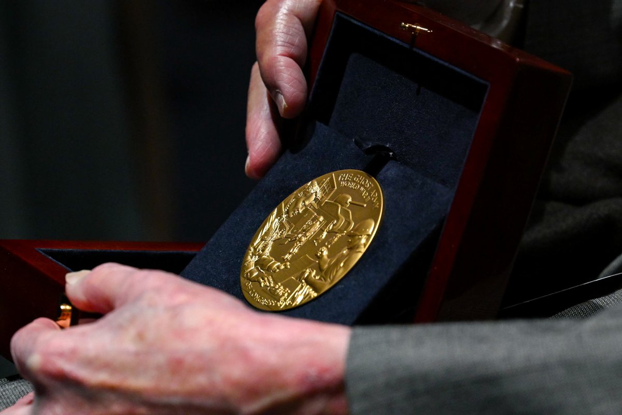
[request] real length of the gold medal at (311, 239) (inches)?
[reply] 3.0
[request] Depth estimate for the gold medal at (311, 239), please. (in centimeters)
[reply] 40.2
